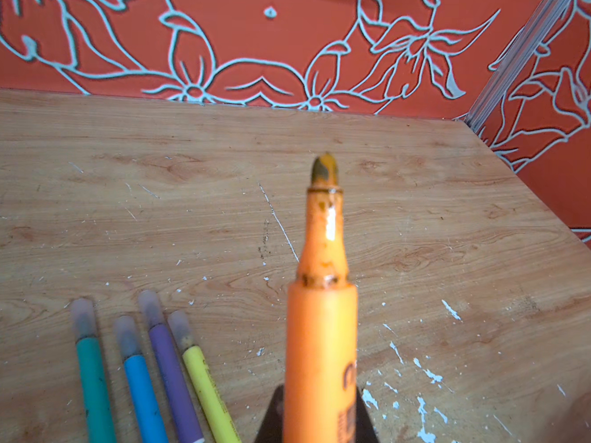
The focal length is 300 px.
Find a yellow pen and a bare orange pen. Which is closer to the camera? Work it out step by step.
Yellow pen: at (227, 437), depth ≈ 22.3 cm
Bare orange pen: at (318, 417), depth ≈ 5.9 cm
Depths: 5.9 < 22.3
Closer to the camera: bare orange pen
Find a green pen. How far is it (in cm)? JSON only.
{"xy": [96, 399], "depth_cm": 21.8}
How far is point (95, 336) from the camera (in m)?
0.25
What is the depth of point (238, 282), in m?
0.32
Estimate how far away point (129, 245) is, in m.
0.31
